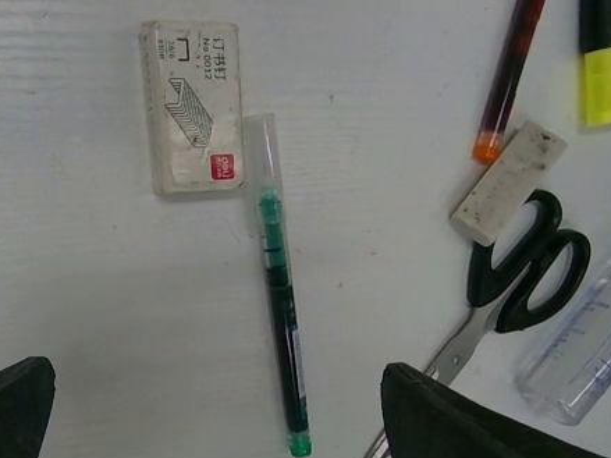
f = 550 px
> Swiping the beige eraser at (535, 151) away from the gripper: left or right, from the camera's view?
right
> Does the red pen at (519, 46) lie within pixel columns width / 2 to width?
yes
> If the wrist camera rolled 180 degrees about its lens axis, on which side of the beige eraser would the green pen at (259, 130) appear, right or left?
right
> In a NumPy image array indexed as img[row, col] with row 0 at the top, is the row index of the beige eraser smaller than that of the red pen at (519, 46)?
no
